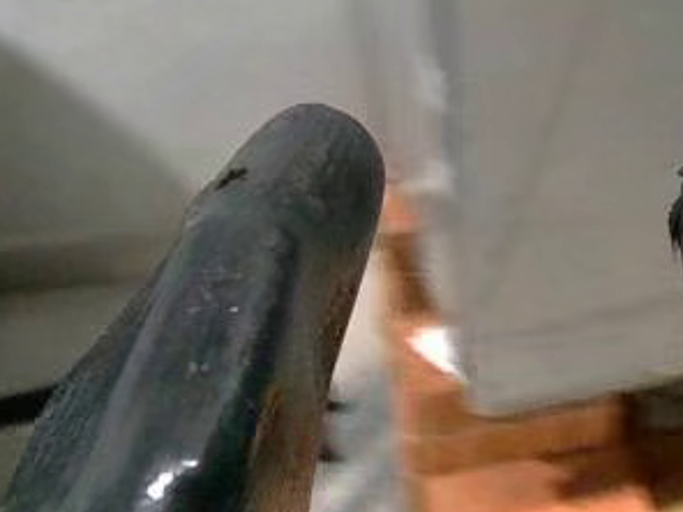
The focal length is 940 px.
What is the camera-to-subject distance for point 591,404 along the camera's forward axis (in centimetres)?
88.1

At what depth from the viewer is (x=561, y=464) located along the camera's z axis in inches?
35.20

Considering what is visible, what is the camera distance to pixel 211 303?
2.64 inches

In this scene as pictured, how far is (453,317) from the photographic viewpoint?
0.739 metres

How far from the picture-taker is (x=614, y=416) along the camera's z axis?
0.891 metres
